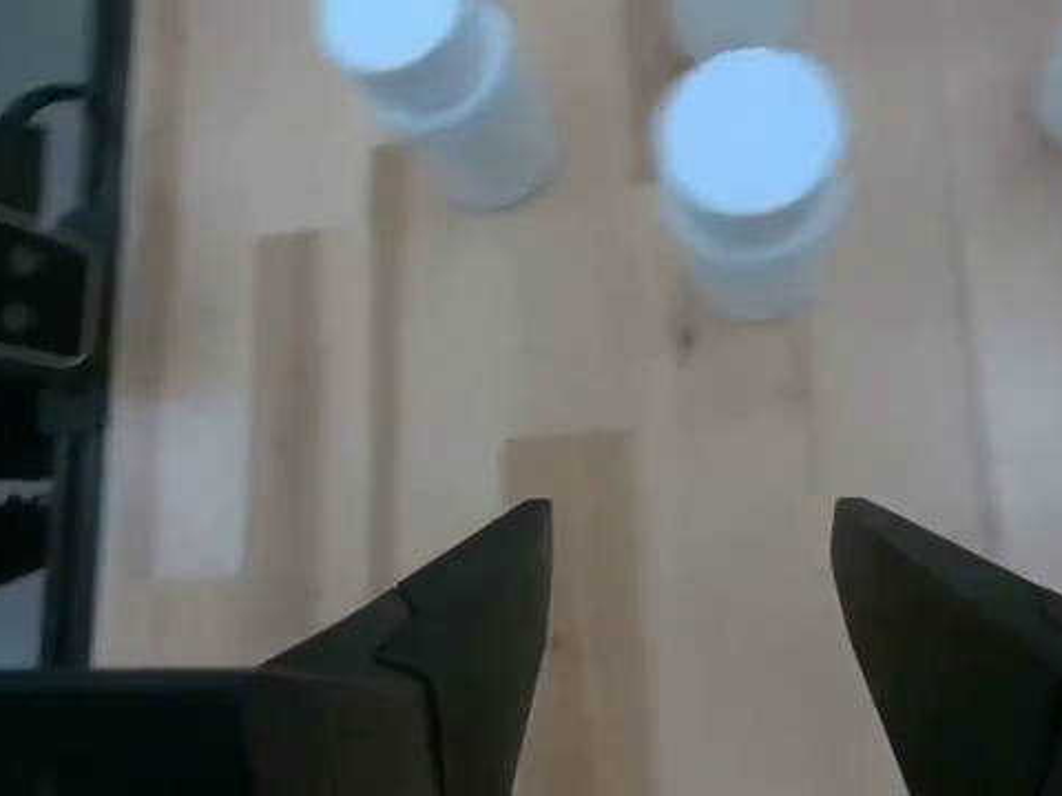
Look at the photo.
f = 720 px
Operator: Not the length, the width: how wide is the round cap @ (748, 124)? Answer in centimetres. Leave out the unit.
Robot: 3.7
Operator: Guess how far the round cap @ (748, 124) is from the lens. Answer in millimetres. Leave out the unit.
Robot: 138
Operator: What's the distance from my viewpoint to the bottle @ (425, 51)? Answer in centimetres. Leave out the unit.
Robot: 15.6
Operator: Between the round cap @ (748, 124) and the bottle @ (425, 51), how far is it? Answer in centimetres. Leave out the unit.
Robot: 7.4
